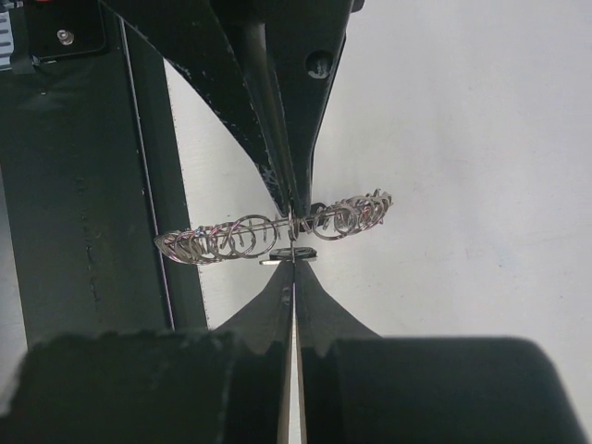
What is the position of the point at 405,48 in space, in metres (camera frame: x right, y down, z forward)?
(0.111, -0.182, 0.365)

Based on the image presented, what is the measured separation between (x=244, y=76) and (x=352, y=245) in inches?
10.62

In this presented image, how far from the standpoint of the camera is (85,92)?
342mm

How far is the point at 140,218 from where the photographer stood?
0.342 metres

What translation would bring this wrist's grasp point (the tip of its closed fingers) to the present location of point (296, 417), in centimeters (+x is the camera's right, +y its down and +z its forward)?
(0.1, 3.7, -4.7)

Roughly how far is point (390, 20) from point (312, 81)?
32.7 centimetres

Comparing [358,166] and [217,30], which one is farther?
[358,166]

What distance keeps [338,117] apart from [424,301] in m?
0.201

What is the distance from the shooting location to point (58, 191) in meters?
0.337

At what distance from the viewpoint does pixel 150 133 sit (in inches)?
13.73

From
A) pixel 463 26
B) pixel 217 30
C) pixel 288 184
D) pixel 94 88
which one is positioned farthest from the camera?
pixel 463 26

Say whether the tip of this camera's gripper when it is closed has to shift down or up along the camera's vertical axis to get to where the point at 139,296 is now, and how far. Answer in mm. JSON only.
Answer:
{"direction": "down", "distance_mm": 48}

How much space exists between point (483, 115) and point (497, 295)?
0.603ft

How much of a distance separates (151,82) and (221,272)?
0.648 ft

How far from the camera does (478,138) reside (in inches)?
14.38

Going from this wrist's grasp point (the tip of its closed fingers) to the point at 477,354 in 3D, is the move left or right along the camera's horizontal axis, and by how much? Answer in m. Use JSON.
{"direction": "right", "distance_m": 0.018}

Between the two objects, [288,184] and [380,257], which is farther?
[380,257]

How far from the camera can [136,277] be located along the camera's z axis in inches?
13.36

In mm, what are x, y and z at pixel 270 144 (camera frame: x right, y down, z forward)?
(-9, -28, 124)

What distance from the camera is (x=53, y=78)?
0.340 metres

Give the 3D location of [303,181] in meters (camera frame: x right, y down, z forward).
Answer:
(0.003, -0.018, 0.143)

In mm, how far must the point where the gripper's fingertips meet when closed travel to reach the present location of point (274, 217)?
200

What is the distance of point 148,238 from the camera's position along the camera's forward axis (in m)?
0.342

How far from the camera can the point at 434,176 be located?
36.1 cm

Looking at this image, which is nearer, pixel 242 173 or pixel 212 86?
pixel 212 86

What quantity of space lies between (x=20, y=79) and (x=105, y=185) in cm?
12.8

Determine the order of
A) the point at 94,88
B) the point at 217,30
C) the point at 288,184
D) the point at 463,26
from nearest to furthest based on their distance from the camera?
the point at 217,30 < the point at 288,184 < the point at 94,88 < the point at 463,26
